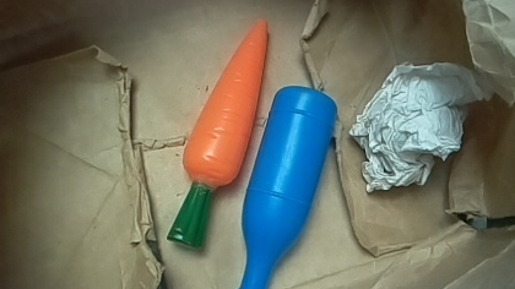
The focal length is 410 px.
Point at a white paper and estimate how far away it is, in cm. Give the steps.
Position in the image: (411, 125)
Edges: (367, 188), (458, 67)
Span in the image = √((458 - 367)² + (188 - 67)²) = 151 px
Real span ≈ 7.0 cm
Depth = focal length × real span / span in the image = 410 × 7.0 / 151 = 19.0 cm
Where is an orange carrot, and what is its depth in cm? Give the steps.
Position in the image: (228, 127)
Edges: (184, 243), (258, 22)
Span in the image = √((258 - 184)² + (243 - 22)²) = 233 px
Real span ≈ 12.4 cm
Depth = focal length × real span / span in the image = 410 × 12.4 / 233 = 21.8 cm
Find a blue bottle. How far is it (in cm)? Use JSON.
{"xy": [282, 181], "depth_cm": 19.0}
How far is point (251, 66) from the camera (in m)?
0.21
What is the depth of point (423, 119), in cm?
18.0
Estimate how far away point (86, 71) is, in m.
0.21
